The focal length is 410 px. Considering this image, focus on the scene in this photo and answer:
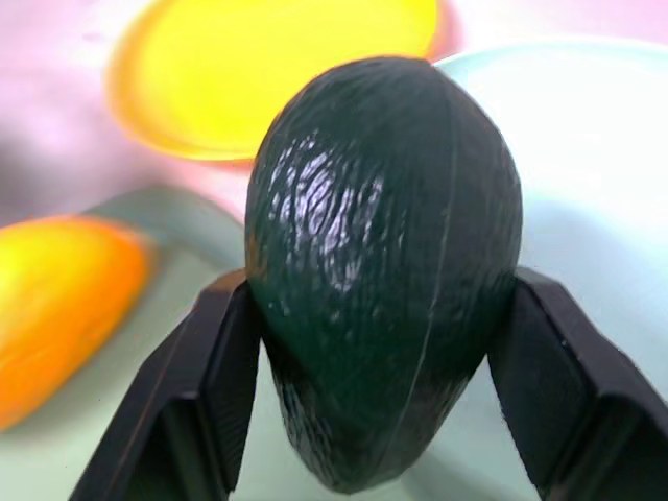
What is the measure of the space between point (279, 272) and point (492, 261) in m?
0.037

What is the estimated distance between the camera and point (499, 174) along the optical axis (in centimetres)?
7.4

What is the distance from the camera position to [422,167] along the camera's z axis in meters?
0.067

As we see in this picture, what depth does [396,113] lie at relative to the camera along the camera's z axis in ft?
0.231

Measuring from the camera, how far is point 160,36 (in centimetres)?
28.1

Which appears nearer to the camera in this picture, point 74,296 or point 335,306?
point 335,306

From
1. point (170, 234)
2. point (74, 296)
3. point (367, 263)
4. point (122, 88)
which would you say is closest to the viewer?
point (367, 263)

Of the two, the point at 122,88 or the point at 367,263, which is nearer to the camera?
the point at 367,263

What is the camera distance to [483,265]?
0.230 ft

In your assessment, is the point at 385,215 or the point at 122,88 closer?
the point at 385,215

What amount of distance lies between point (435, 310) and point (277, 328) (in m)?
0.028

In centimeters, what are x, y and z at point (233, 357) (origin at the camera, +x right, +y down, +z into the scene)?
(-1.6, 1.8, 7.0)

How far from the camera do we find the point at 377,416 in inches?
2.82

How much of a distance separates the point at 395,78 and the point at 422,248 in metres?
0.033

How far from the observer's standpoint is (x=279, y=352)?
77mm

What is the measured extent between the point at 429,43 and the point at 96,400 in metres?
0.231

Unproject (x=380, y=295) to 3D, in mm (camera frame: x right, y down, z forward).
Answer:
(8, 7, 65)

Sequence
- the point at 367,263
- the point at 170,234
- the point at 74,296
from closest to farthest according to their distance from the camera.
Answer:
the point at 367,263, the point at 74,296, the point at 170,234

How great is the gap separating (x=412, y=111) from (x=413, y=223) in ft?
0.068

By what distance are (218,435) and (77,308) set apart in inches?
4.18

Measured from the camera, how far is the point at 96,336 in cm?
15.0

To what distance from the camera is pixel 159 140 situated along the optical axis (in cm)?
22.0

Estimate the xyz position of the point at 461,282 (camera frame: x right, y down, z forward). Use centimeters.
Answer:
(2.2, 0.5, 6.8)
